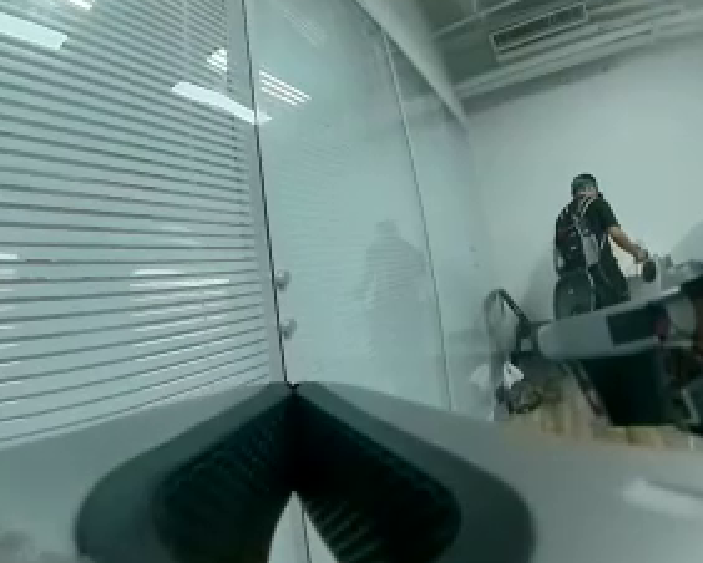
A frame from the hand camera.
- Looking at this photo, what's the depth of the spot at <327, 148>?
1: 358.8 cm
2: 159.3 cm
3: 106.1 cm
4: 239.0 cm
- 3: 106.1 cm
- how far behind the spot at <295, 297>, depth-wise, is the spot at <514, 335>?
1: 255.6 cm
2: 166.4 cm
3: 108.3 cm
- 1: 255.6 cm
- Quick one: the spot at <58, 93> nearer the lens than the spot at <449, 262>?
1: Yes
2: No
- 1: Yes
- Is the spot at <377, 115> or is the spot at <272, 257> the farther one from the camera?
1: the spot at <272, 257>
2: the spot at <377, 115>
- 2: the spot at <377, 115>
